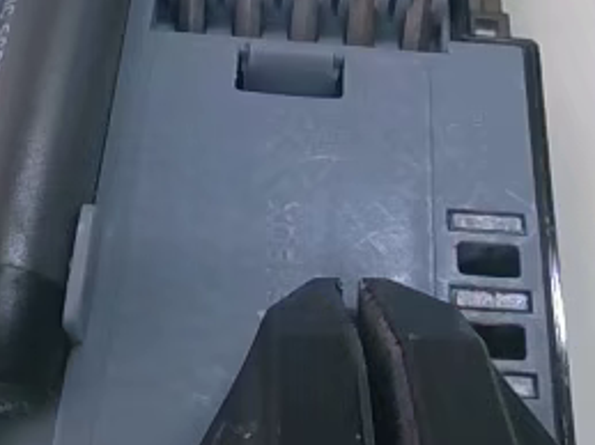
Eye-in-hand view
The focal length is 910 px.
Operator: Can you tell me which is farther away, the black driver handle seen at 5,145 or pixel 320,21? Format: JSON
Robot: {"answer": "pixel 320,21"}
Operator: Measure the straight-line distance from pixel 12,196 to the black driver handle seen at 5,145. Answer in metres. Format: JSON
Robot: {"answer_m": 0.007}
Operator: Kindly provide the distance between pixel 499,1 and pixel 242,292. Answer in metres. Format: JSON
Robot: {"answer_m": 0.060}
